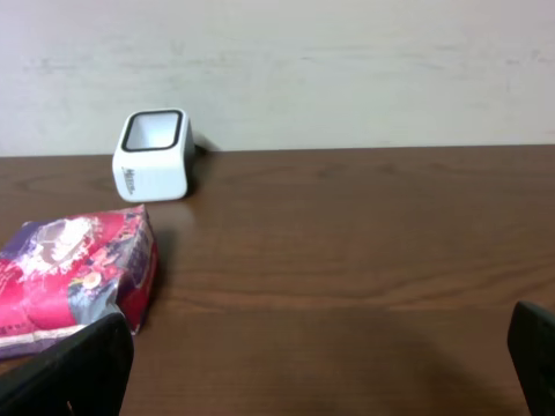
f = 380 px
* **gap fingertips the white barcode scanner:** 428 millimetres
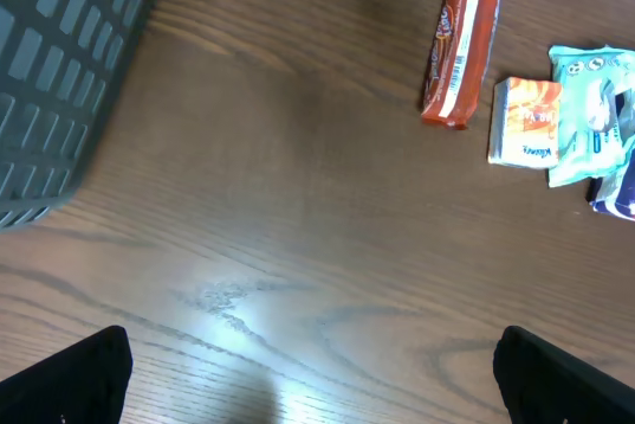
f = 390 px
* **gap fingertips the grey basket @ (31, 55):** 217 millimetres
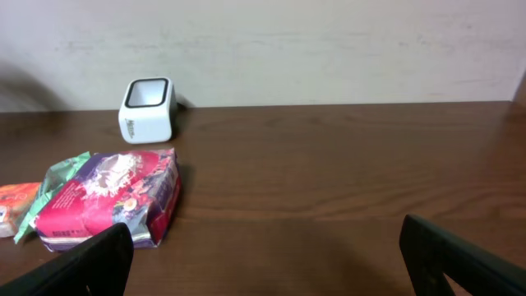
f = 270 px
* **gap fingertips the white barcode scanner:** 433 millimetres
